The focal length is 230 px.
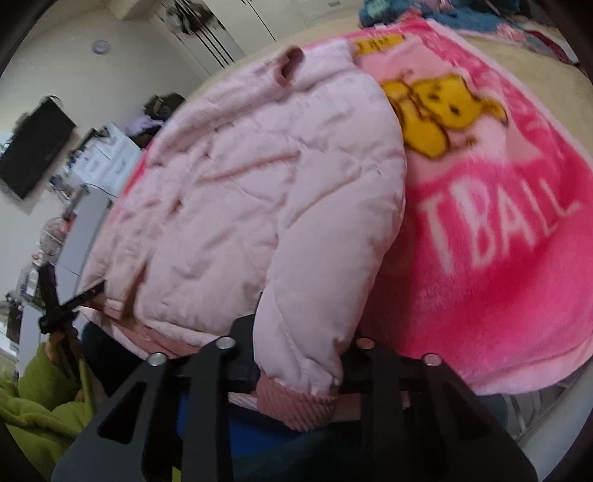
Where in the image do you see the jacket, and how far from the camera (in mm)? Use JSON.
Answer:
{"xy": [240, 193], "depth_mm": 193}

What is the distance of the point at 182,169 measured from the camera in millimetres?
331

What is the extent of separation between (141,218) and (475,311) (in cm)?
41.0

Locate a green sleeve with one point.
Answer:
[37,398]

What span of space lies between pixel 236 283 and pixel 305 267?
0.230 feet

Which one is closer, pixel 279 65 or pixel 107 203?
pixel 279 65

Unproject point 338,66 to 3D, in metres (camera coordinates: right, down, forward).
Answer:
(0.067, -0.267, 0.263)

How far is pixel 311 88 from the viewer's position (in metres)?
0.278

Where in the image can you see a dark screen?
(33, 148)

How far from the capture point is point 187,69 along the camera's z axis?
2372 mm

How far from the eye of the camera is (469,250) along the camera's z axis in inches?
3.91

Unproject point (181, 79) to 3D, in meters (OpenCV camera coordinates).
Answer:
(-1.594, -2.307, 2.289)

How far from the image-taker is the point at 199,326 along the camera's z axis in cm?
14.2

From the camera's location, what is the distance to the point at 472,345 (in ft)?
0.254

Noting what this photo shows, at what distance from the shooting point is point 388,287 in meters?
0.118

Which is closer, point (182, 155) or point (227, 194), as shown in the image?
point (227, 194)

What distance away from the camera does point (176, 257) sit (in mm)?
184

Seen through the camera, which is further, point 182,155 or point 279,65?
point 182,155

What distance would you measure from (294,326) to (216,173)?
0.223 meters

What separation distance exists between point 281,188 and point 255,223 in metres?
0.035
